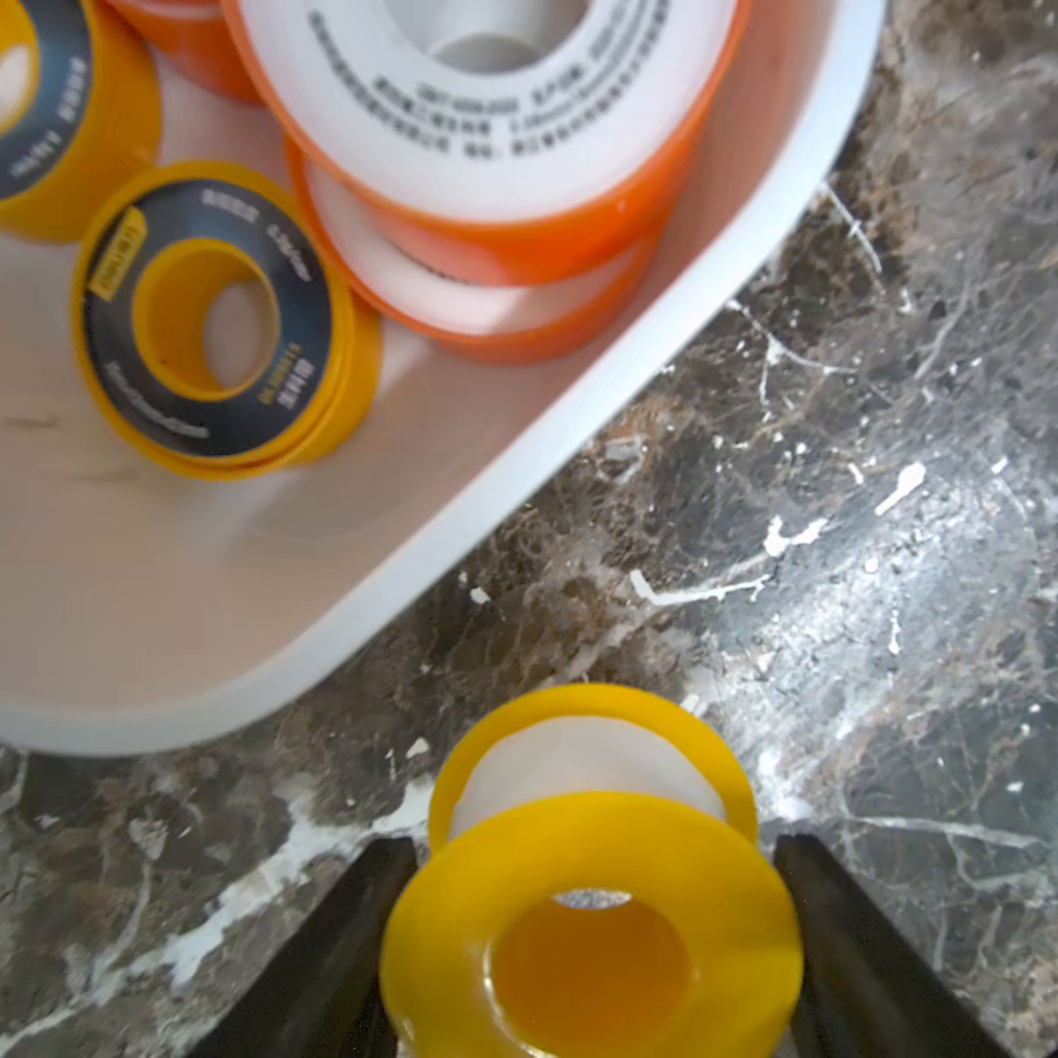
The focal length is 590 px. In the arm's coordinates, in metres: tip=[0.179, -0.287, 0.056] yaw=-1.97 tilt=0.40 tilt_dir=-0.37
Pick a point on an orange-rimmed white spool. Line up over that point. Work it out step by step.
Orange-rimmed white spool: pixel (506, 122)
Where the gripper would land: (593, 734)
Offset right in the picture ≈ -0.011 m
Offset up in the picture ≈ 0.103 m
Picture right, in the arm's axes = (cos(yaw), sin(yaw)) = (cos(-1.97), sin(-1.97)) = (-0.389, -0.921)
Picture up, in the arm's axes = (-sin(yaw), cos(yaw)) = (0.921, -0.389)
Move = offset right × picture right + offset up × picture up = -0.011 × (-0.389, -0.921) + 0.103 × (0.921, -0.389) = (0.099, -0.030) m
Goal = tip + move = (0.179, -0.287) + (0.099, -0.030) = (0.278, -0.317) m
Distance to move = √(0.099² + (-0.030)²) = 0.103 m
Lined up to begin with (within 0.02 m)? 0.103 ≥ 0.02, so no
